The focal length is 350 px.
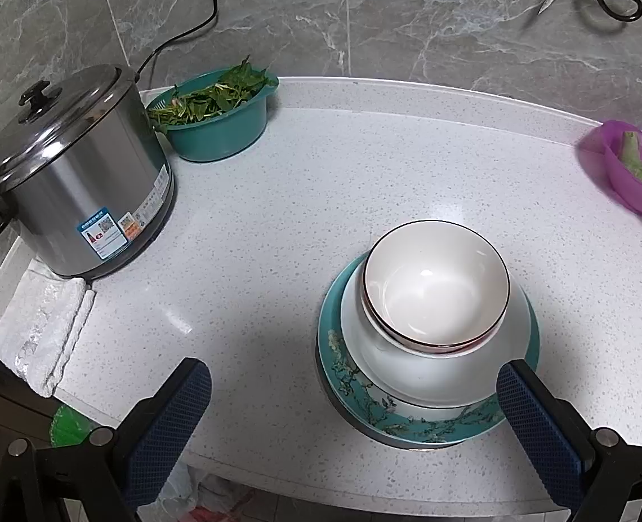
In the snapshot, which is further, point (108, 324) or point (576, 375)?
point (108, 324)

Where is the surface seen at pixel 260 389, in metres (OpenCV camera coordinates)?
(-0.061, 0.125, 0.319)

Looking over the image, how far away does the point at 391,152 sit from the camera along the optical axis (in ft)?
1.572

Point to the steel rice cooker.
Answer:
(77, 173)

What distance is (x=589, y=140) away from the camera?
1.384 feet

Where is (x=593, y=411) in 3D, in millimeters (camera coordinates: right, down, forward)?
(277, 157, 247)

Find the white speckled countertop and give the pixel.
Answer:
(364,173)

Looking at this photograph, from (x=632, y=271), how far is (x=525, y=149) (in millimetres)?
255

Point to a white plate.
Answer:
(420, 381)

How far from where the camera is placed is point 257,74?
511 millimetres

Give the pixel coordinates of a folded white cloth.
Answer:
(43,331)

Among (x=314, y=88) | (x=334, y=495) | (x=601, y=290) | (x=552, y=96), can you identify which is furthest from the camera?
(x=314, y=88)

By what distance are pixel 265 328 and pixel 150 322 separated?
5.85 inches

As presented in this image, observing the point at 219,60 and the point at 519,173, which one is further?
the point at 219,60

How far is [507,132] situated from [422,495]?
21.04 inches

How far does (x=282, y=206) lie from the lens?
1.458 ft

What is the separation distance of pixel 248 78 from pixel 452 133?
0.345m

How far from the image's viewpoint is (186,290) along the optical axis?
0.392 meters

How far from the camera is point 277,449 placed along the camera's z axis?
0.285 meters

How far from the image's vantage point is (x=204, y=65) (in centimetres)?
55.8

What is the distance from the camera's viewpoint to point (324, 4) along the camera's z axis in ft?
1.351
